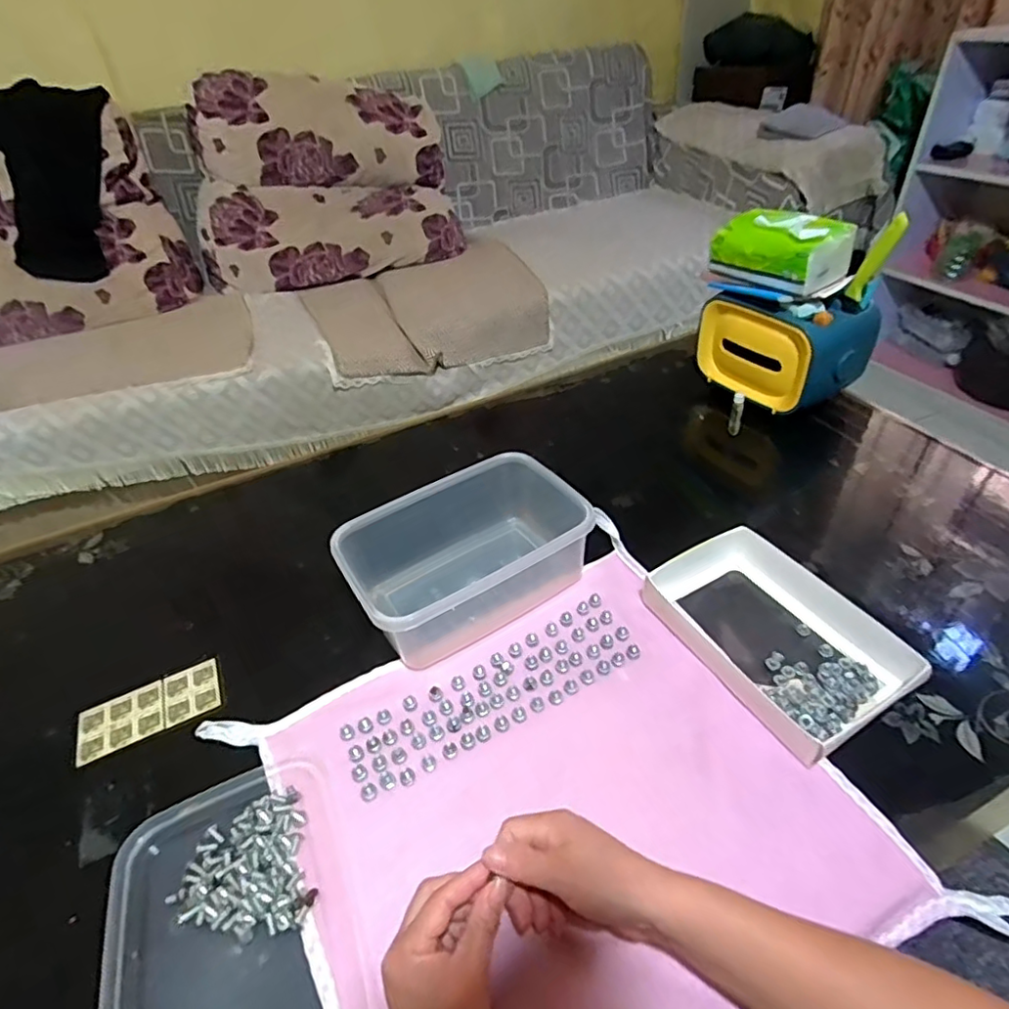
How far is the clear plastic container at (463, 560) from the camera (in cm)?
62.0
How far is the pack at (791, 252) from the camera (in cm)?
75.4
